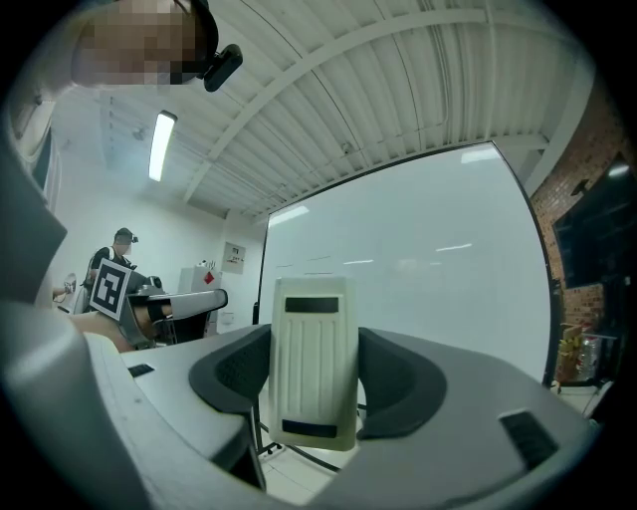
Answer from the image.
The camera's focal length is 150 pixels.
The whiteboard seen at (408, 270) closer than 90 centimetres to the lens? Yep
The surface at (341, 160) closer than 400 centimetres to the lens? Yep
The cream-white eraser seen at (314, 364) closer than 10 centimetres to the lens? Yep
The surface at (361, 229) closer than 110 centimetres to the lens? Yep
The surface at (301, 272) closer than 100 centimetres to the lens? Yep
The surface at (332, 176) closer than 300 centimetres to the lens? Yep
